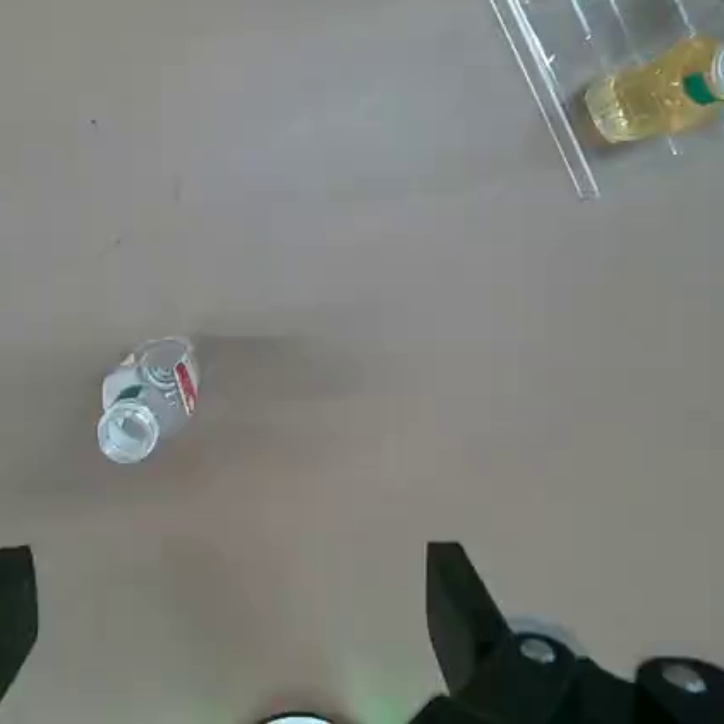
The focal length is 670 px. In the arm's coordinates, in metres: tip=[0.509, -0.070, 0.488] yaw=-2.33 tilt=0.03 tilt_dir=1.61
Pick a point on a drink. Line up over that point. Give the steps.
Drink: pixel (141, 405)
Going straight down, the gripper lands at: (275, 303)
Error right in the picture ≈ -0.089 m
Error up in the picture ≈ -0.047 m
Picture right, in the arm's axes = (cos(yaw), sin(yaw)) = (cos(-2.33), sin(-2.33)) = (-0.688, -0.725)
Picture up, in the arm's axes = (-sin(yaw), cos(yaw)) = (0.725, -0.688)
Move = error right × picture right + error up × picture up = -0.089 × (-0.688, -0.725) + (-0.047) × (0.725, -0.688) = (0.027, 0.097) m
Goal = tip + move = (0.509, -0.070) + (0.027, 0.097) = (0.536, 0.027) m
Distance to move = √(0.027² + 0.097²) = 0.101 m
Lined up before the move (within 0.02 m)? 0.101 ≥ 0.02, so no
